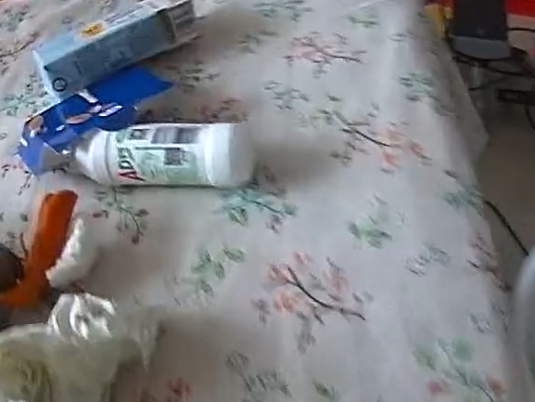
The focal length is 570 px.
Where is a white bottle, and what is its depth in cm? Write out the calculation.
Location: (149, 153)
Edges: (164, 123), (164, 185)
Size in the image = 185 - 123 = 62 px
Actual size ≈ 3.6 cm
Depth = focal length × actual size / size in the image = 570 × 3.6 / 62 = 33.1 cm
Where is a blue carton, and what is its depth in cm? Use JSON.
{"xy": [134, 28], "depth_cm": 36.9}
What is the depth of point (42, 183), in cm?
35.5
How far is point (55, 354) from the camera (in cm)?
23.0
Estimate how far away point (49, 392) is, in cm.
23.5
